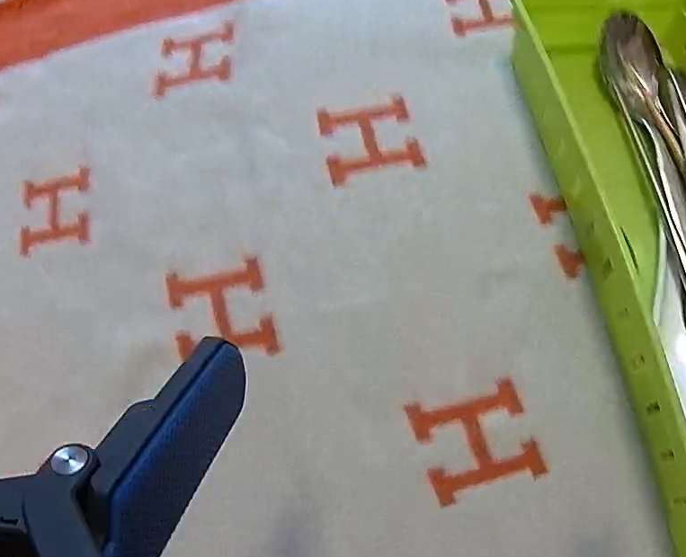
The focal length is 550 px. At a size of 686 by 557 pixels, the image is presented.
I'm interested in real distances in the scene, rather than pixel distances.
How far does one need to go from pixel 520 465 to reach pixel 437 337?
0.064 m

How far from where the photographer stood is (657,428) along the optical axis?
0.184 meters

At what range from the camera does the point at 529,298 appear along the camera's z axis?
0.230 metres

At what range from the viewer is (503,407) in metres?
0.215

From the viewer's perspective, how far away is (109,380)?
0.234 meters

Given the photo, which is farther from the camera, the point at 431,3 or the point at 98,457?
the point at 431,3

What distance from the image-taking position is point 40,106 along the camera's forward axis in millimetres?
292

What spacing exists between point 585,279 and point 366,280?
9.7cm

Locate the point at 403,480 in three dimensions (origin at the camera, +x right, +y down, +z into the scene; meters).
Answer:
(0.020, 0.081, 0.210)

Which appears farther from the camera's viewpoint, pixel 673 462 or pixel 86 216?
pixel 86 216

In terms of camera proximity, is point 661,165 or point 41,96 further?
point 41,96

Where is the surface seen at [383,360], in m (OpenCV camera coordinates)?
(0.016, 0.034, 0.227)

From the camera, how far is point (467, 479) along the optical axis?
20.7 cm

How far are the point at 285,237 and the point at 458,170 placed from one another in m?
0.087

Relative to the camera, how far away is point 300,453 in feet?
0.713

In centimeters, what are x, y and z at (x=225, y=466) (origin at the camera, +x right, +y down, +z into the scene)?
(-5.1, 7.8, 21.8)

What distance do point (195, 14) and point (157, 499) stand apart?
0.299 metres

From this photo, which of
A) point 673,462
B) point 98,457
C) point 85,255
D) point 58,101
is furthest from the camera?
point 58,101

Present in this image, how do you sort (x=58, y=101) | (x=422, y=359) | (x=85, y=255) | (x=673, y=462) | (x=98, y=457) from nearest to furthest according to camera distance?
(x=98, y=457), (x=673, y=462), (x=422, y=359), (x=85, y=255), (x=58, y=101)

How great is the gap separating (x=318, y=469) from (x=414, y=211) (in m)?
0.121

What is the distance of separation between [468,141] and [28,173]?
245 mm

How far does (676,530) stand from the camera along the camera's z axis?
178mm

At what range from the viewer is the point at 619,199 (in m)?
0.238
